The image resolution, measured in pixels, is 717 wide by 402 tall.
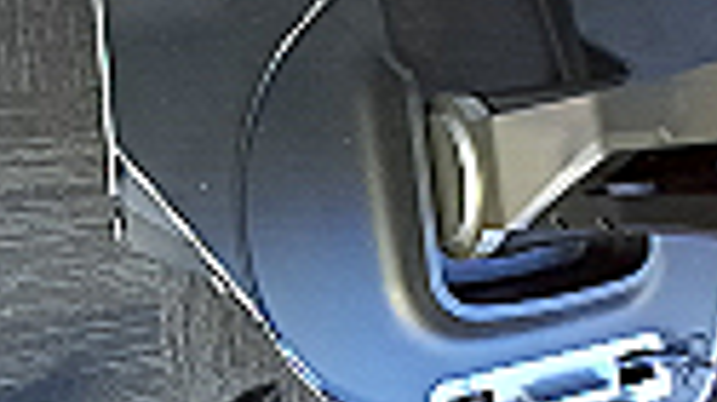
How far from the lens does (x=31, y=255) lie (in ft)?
2.023

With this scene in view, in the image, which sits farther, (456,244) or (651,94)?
(456,244)

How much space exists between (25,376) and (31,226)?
0.183 meters

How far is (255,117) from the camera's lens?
39.4 cm

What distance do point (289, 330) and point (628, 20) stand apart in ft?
1.423

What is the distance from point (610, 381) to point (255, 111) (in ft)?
1.224

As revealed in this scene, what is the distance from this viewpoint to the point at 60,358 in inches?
24.69

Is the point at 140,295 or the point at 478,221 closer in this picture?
the point at 478,221

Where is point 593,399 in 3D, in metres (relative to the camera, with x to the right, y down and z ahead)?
(0.187, 0.157, 0.415)

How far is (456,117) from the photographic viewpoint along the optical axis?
14.17 inches

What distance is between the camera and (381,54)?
428mm

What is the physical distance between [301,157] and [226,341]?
383 millimetres

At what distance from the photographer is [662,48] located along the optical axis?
20.13 inches

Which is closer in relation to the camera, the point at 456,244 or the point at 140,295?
the point at 456,244

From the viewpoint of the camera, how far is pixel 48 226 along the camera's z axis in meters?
0.621

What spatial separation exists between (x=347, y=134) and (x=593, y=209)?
0.643ft

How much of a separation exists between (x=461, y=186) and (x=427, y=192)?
3.7cm

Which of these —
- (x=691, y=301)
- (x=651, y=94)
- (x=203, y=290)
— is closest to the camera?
(x=651, y=94)

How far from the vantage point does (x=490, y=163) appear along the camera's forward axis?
32.8 centimetres

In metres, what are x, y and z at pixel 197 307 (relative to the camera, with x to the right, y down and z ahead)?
(-0.211, 0.140, 0.672)

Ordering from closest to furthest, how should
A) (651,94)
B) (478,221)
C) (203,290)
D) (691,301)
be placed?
(651,94) < (478,221) < (691,301) < (203,290)

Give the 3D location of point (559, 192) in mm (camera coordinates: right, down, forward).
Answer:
(114, -5, 295)

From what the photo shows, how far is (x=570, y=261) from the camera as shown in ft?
1.612
